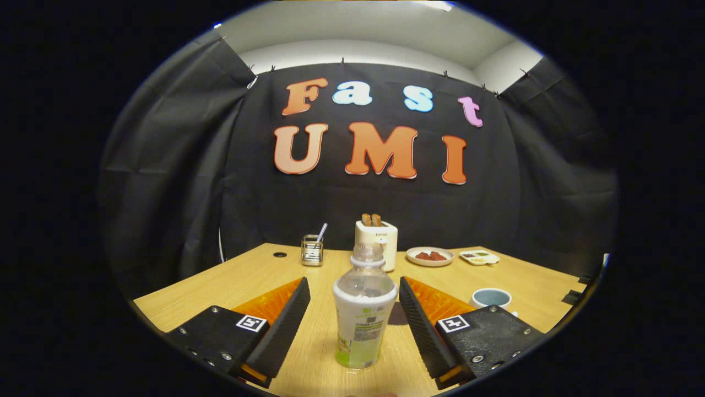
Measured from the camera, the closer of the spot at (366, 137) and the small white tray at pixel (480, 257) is the small white tray at pixel (480, 257).
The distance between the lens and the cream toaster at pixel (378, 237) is 20.2 inches.
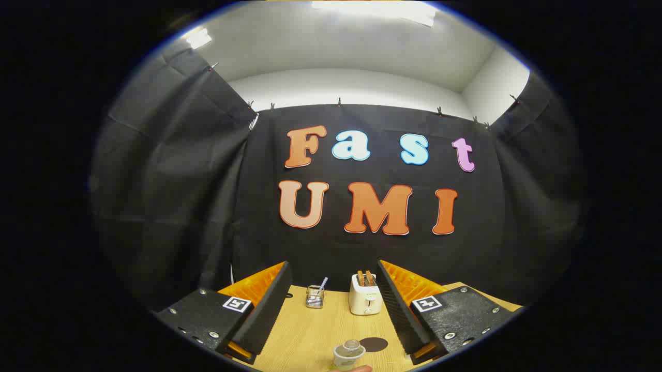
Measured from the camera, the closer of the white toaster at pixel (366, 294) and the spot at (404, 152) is the white toaster at pixel (366, 294).
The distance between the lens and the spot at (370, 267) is 30.4 inches.
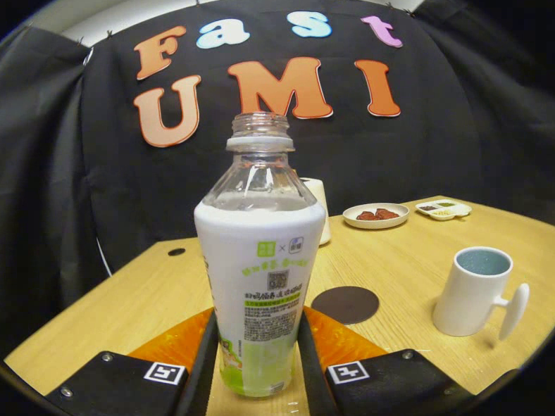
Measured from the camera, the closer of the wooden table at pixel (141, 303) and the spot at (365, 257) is the wooden table at pixel (141, 303).
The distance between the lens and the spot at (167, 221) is 31.4 inches.
